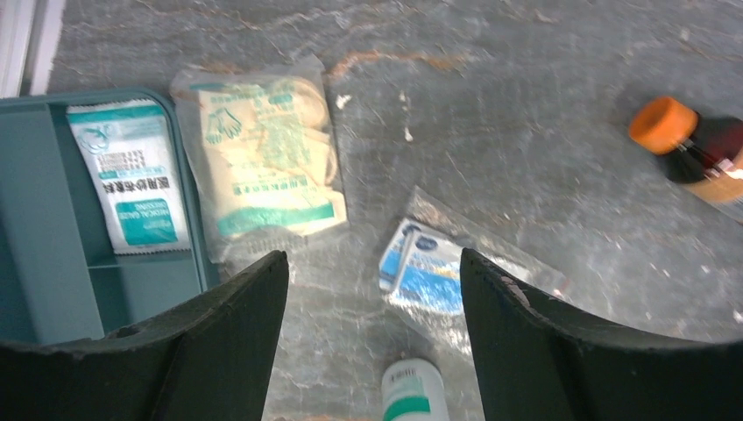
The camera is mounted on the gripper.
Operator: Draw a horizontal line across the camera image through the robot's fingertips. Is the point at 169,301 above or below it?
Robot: below
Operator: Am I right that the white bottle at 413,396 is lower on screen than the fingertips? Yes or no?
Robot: yes
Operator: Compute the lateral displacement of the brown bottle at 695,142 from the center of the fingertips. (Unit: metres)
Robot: right: 0.178
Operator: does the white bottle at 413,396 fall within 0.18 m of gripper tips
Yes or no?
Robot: yes
